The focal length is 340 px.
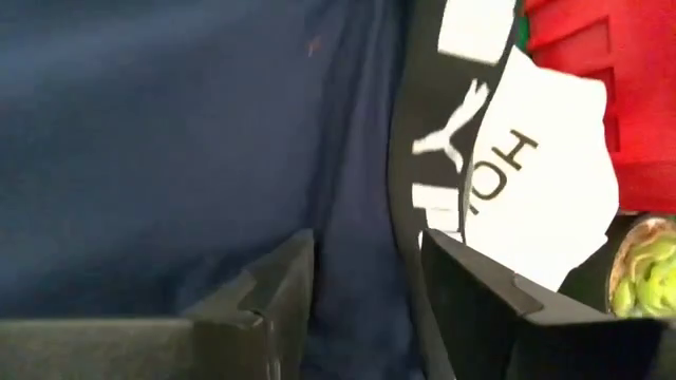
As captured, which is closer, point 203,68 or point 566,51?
point 203,68

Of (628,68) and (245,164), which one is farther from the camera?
(628,68)

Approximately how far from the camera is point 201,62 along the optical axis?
0.119 m

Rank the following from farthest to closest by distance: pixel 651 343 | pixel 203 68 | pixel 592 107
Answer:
pixel 592 107 → pixel 203 68 → pixel 651 343

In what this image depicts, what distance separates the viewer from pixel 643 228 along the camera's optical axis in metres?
0.227

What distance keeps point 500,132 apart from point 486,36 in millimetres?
147

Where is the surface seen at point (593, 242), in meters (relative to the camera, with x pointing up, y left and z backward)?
(-0.032, -0.158, -0.210)

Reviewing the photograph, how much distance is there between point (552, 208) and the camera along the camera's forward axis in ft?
0.710

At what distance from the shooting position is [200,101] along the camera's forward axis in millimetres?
119

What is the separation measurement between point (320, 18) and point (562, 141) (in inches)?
7.10

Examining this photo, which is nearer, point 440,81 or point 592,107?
point 440,81

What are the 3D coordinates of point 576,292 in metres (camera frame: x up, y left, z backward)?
(-0.076, -0.177, -0.253)

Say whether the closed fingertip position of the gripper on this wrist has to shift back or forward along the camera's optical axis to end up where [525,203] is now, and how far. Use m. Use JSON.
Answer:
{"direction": "forward", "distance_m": 0.122}

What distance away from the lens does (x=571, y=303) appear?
60 millimetres

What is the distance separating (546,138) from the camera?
0.232 metres

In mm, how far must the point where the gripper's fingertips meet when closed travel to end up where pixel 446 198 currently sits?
39

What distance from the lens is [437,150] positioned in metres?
0.129

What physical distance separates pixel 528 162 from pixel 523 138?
0.021 metres

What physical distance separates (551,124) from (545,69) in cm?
6.3

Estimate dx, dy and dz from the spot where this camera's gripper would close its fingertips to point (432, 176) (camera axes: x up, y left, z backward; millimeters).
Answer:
(24, -25, -19)

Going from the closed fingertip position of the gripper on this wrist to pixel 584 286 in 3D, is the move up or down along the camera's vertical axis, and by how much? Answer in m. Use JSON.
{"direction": "down", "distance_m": 0.051}

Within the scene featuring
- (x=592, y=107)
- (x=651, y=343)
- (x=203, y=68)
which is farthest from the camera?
(x=592, y=107)

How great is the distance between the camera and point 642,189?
8.60 inches

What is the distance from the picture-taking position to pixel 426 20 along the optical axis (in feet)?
0.414

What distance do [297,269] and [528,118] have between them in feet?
0.790

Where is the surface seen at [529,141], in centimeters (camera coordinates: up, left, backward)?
(3.5, -13.7, -24.4)

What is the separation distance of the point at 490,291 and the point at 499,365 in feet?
0.047
